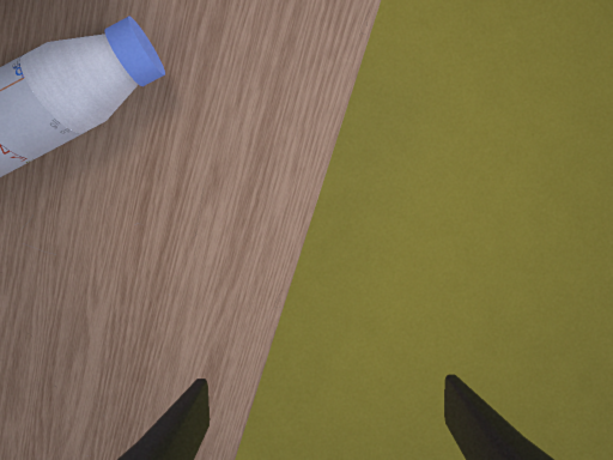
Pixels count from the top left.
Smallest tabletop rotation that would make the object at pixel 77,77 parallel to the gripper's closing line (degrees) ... 25
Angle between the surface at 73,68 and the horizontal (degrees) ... 18
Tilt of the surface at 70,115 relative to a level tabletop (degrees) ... 45
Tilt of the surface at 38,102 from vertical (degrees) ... 77
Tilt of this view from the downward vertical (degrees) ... 16
